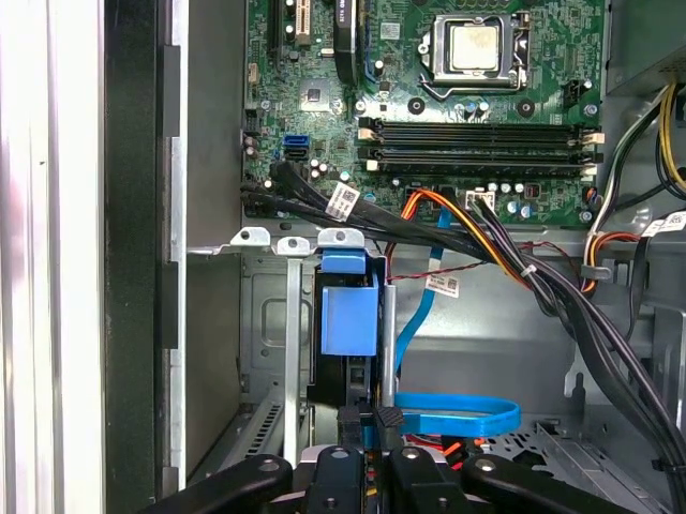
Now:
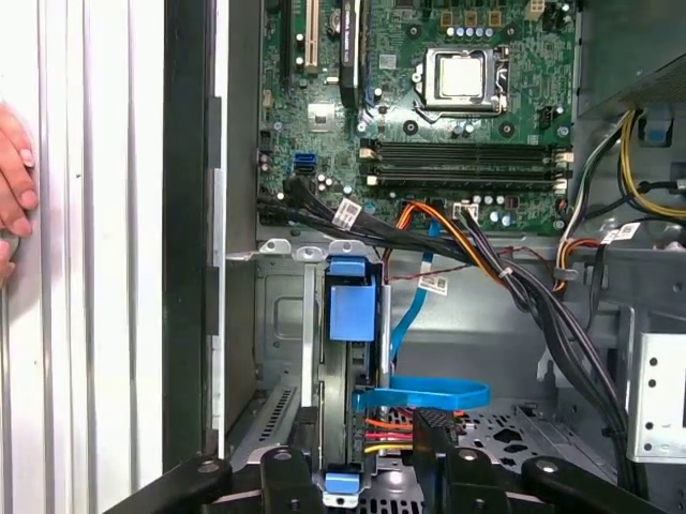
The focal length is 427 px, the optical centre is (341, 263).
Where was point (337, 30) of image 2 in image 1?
out of view
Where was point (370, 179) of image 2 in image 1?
[370, 163]
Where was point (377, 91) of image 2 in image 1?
[378, 64]
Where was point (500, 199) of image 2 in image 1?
[519, 187]
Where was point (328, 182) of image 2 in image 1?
[322, 168]
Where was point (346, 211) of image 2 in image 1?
[342, 198]
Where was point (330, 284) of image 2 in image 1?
[322, 284]
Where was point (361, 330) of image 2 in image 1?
[361, 337]
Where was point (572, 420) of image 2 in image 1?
[602, 440]
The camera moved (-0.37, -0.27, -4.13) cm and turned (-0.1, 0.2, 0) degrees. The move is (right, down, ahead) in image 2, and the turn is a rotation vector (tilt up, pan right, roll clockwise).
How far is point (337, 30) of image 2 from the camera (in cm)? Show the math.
Same point in image 1: out of view, so can't triangulate
Depth: about 32.8 cm
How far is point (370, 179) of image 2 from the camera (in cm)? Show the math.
Same point in image 1: (370, 163)
Lens distortion: small
With the camera's turn undone = (370, 163) rotated by (0.1, -0.2, 0) degrees = (369, 162)
Parallax in y = 162 - 179 = -17 px
Pixels from centre = 162 - 263 = -101 px
Depth = (focal length * move down - pixels from centre * move ahead) / parallax = (427 * (-0.27) - (-101) * (-4.13)) / (-17) = (-115.29 - 417.13) / (-17) = -532.42 / (-17) = 31.3 cm
